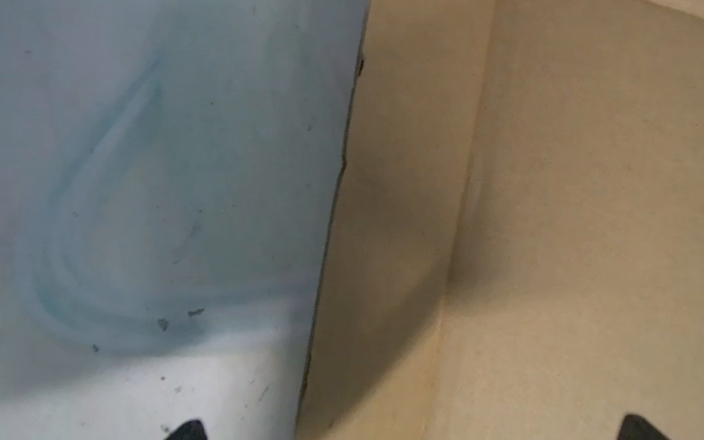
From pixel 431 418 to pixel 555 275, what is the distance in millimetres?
61

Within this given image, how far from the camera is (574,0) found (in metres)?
0.12

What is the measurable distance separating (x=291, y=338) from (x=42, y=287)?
6.9 centimetres

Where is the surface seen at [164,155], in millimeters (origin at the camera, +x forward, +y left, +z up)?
(128, 53, 18)

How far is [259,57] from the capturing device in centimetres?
12.6

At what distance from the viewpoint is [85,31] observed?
124 millimetres

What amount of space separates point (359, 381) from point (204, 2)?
11.1 cm

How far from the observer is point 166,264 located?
0.13m

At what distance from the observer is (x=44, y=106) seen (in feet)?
0.41

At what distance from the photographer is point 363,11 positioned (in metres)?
0.13

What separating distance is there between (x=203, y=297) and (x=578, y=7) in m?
0.15

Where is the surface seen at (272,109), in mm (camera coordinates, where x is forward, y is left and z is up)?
(128, 23, 31)

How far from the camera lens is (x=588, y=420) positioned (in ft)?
0.46

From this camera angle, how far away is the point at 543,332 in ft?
0.45

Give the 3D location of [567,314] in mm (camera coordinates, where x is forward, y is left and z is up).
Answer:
(136, -75, -31)

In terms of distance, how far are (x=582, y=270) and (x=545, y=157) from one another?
39mm

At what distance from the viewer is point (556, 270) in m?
0.13

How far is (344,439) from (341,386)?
15 millimetres
